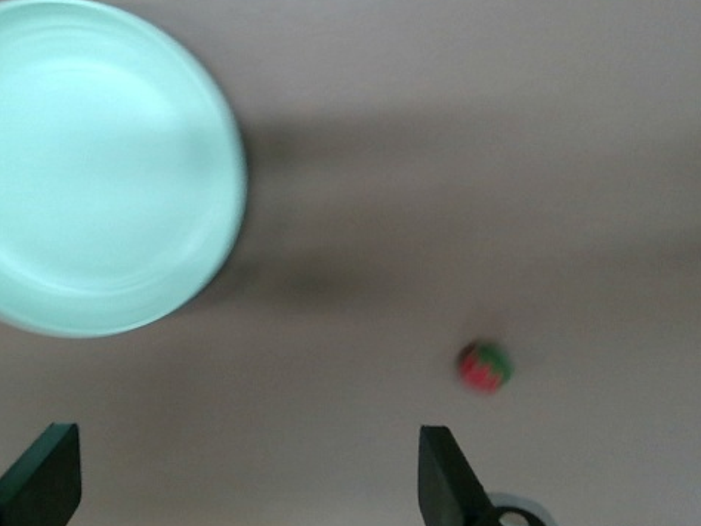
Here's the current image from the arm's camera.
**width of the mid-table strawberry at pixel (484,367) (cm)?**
3.4 centimeters

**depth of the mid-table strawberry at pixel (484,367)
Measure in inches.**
14.8 inches

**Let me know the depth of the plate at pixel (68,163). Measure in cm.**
34.3 centimeters

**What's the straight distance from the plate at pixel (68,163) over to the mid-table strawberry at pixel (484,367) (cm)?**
29.4 centimeters

